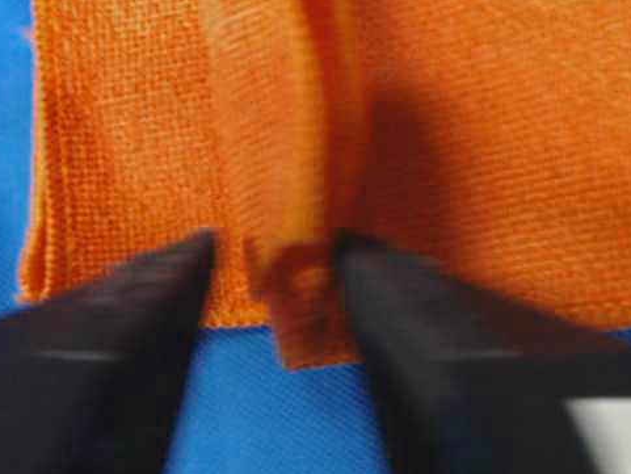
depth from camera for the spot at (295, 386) 181 millimetres
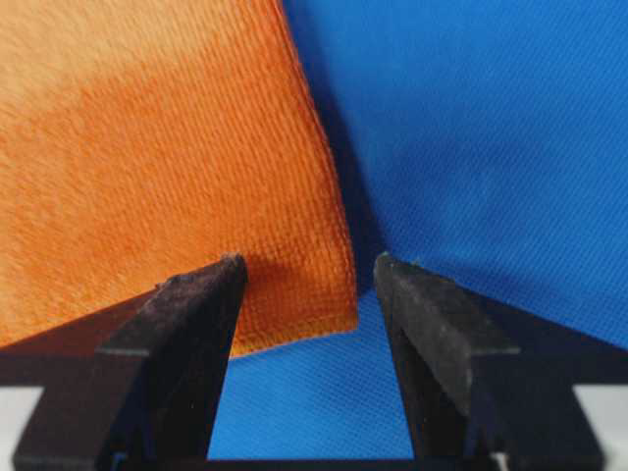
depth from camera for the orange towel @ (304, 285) 171 millimetres
